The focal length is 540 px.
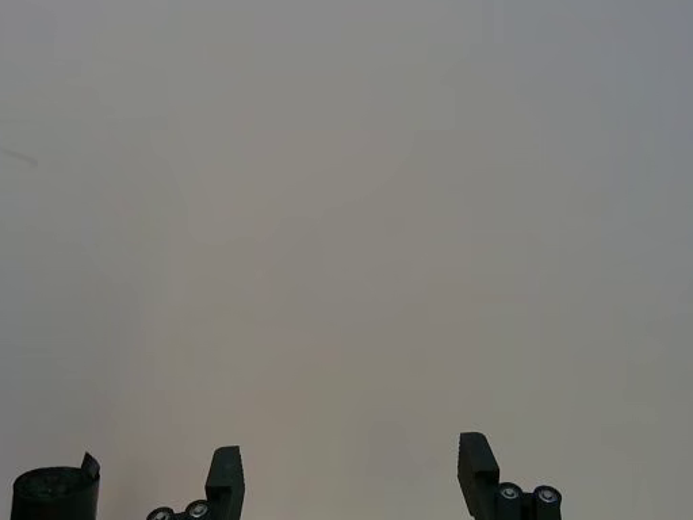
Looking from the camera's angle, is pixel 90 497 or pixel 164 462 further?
pixel 164 462

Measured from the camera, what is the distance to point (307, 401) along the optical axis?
0.406 meters

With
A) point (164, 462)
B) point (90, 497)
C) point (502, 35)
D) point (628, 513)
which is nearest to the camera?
point (90, 497)

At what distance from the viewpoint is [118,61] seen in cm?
39.7

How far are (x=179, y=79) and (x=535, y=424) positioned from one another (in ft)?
1.178

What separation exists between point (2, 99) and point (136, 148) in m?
0.119

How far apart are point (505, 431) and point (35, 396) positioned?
0.387 m

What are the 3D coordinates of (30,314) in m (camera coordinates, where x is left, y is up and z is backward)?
(0.263, -0.046, -0.435)

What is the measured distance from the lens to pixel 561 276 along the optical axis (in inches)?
14.29

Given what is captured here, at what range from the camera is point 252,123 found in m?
0.386

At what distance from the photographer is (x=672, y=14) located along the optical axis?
0.332 metres

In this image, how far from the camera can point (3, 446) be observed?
0.456 metres

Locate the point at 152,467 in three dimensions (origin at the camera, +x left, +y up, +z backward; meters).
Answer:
(0.163, -0.175, -0.437)

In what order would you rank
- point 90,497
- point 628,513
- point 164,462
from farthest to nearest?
point 164,462 > point 628,513 > point 90,497

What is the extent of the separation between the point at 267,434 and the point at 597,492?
0.816ft

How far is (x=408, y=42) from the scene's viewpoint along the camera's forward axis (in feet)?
1.183

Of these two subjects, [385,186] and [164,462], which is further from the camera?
[164,462]

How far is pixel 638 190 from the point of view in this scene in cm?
34.8

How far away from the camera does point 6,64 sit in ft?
1.349

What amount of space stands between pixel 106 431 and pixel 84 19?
326 millimetres

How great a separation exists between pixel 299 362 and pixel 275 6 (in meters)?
0.255

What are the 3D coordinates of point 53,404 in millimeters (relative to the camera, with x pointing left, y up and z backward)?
(250, -123, -443)

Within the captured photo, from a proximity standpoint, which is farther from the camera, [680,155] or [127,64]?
[127,64]
